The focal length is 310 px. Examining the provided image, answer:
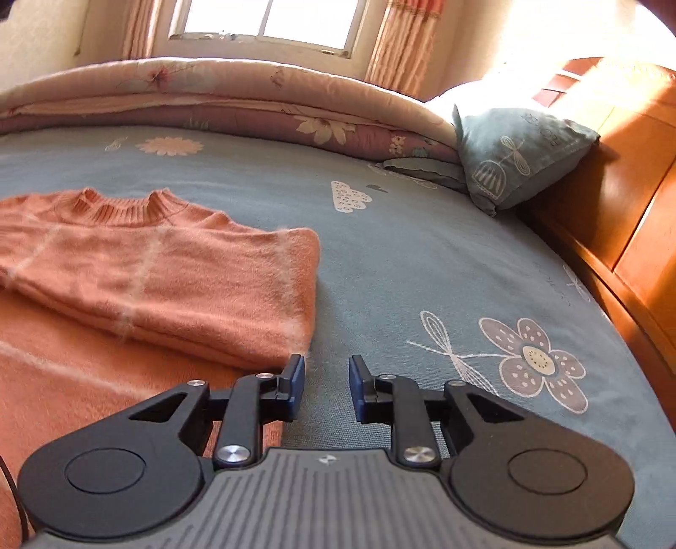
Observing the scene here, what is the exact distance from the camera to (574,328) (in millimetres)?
353

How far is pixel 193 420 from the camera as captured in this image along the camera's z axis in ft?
0.228

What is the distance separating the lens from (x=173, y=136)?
0.613 metres

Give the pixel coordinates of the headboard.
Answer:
(625, 190)

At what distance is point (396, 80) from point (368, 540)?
7.548 ft

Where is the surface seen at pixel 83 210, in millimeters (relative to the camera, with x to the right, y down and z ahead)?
(-297, -96, 288)

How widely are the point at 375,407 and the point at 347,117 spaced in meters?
0.803

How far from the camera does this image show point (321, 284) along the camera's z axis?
29.3cm

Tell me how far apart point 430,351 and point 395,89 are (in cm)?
211.9

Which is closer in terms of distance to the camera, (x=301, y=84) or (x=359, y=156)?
(x=301, y=84)

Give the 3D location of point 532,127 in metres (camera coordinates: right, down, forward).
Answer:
(0.496, -0.393, 0.564)

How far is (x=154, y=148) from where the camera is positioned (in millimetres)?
518

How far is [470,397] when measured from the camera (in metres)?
0.081

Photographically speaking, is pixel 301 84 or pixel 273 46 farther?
pixel 273 46

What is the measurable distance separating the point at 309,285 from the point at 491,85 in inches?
40.56

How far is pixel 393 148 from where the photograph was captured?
2.509ft

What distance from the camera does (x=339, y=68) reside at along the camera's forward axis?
1.853 m

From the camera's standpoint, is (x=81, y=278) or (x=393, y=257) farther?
(x=393, y=257)
